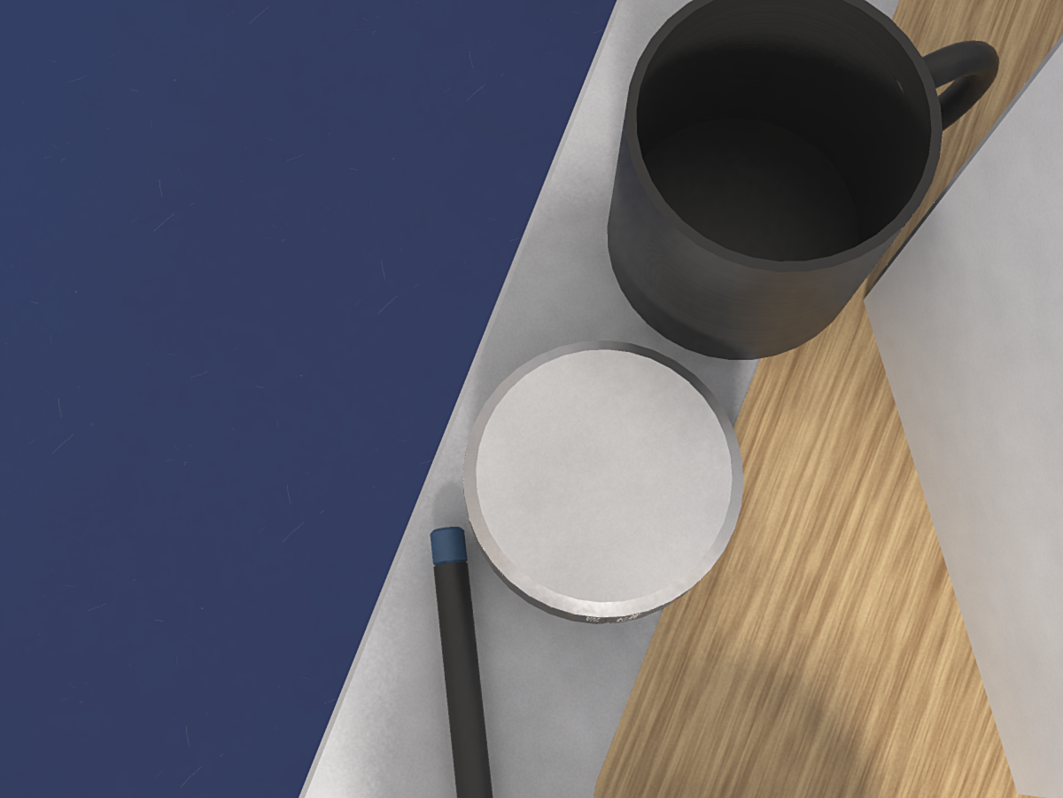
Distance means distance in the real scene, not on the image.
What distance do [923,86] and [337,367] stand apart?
1076 millimetres

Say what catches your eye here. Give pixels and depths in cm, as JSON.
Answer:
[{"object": "can", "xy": [602, 481], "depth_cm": 44.1}]

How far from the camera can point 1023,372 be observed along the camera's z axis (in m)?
0.370

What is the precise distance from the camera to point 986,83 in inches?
17.49

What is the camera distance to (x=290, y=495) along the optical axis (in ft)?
4.625

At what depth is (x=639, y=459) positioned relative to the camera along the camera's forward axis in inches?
17.42

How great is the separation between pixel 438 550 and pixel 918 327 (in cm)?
16.2

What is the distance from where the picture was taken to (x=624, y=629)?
1.530 ft

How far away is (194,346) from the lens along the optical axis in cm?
144.2

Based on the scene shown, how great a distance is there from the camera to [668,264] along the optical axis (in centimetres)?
42.4

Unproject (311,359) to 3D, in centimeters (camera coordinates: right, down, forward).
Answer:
(-21.6, -3.9, 144.0)

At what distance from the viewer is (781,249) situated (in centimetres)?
49.0

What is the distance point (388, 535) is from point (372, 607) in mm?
70

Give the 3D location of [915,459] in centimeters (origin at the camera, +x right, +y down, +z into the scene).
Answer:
(12.4, 2.0, 47.6)

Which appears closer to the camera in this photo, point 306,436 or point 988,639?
point 988,639

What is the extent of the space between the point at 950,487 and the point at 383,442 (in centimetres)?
101.1

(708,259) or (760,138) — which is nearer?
(708,259)
